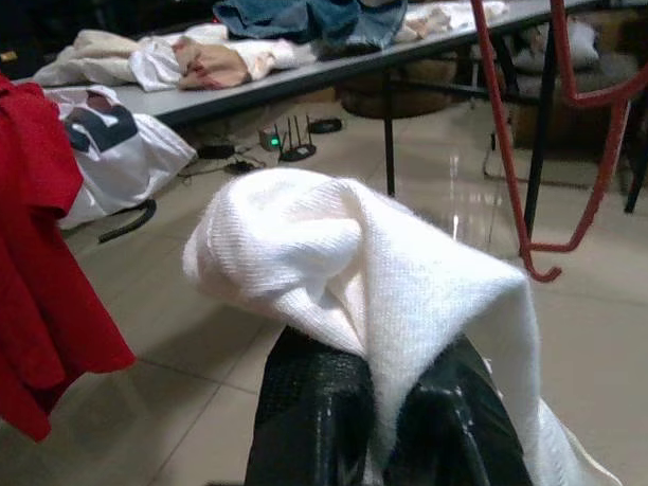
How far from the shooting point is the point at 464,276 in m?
0.067

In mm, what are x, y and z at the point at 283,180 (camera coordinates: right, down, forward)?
(-7, -11, 79)

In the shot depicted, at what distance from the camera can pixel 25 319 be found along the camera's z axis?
467mm

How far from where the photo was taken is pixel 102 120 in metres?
0.484

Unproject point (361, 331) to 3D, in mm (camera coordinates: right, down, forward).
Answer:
(6, 14, 66)

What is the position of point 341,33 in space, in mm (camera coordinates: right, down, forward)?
(28, -330, 676)

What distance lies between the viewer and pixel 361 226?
72 mm

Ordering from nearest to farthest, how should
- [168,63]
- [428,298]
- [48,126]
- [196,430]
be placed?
[428,298] → [48,126] → [168,63] → [196,430]

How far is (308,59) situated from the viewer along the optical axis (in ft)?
2.242

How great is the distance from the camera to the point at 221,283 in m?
0.070

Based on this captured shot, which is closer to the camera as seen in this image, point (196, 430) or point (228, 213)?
point (228, 213)

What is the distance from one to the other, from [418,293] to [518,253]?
1.559 m

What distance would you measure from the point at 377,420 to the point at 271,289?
0.025 metres

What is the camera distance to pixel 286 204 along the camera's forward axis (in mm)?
75

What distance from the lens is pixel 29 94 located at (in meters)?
0.506

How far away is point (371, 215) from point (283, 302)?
0.80 inches

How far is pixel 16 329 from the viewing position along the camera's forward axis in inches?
18.45

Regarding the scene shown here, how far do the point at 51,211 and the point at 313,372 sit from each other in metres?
0.464

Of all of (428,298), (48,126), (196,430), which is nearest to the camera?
(428,298)

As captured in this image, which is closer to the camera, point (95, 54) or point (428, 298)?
point (428, 298)

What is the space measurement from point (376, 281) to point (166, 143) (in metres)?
0.511

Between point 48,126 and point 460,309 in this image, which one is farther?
point 48,126
